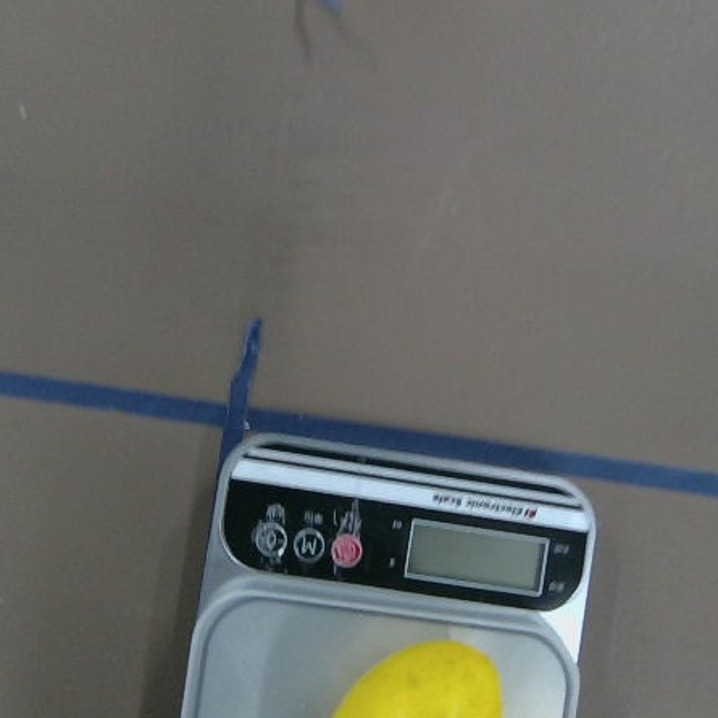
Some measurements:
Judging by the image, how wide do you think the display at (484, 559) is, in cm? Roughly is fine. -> The display at (484, 559): about 2 cm.
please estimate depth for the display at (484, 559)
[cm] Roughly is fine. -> Its depth is about 29 cm.
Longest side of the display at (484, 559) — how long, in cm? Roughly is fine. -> Approximately 5 cm.
